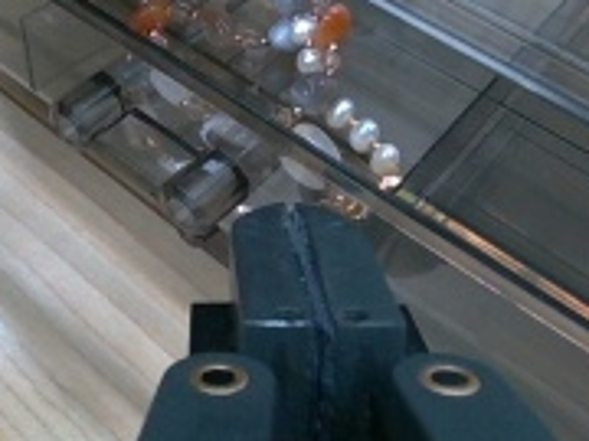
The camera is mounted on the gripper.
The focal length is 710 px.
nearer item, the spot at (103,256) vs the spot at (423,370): the spot at (423,370)
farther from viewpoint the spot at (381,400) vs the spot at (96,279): the spot at (96,279)
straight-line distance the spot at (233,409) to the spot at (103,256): 5.6 in
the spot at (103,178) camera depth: 8.5 in
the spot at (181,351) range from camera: 7.4 in
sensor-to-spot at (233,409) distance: 2.6 in
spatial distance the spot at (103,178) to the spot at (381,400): 6.3 in
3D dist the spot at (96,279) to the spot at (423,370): 5.6 in
